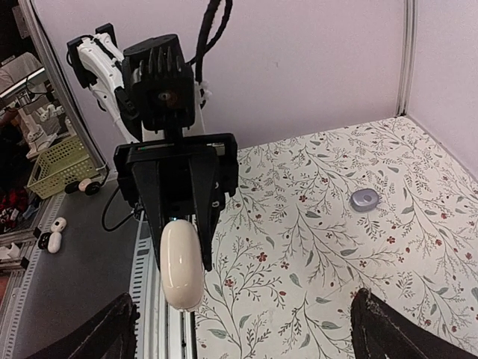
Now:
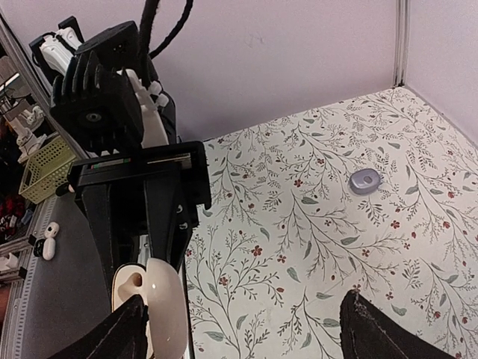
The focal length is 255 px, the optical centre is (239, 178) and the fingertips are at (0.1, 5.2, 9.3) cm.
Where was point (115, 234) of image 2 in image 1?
[162, 201]
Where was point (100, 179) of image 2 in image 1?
[149, 157]
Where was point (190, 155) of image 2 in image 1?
[223, 144]
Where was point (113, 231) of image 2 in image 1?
[161, 198]
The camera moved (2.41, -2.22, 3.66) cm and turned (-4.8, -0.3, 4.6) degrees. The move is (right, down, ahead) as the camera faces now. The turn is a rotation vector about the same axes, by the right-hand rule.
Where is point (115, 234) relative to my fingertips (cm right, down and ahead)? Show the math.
Match in image 1: (162, 201)
Lens distortion: too large to triangulate
Depth ≈ 13.3 cm
Right of the camera ≈ -7.2 cm
Down from the camera ≈ 3.2 cm
Offset = (right, down, depth) − fingertips = (-7.2, 3.2, 13.3) − (0.1, 5.2, 9.3) = (-7.3, -2.0, 4.0) cm
Between the fingers? no
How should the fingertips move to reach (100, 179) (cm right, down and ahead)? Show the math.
Match in image 1: (149, 157)
Lens distortion: too large to triangulate
Depth ≈ 14.3 cm
Right of the camera ≈ -8.7 cm
Down from the camera ≈ 0.1 cm
Offset = (right, down, depth) − fingertips = (-8.7, 0.1, 14.3) − (0.1, 5.2, 9.3) = (-8.8, -5.1, 5.0) cm
Between the fingers? no
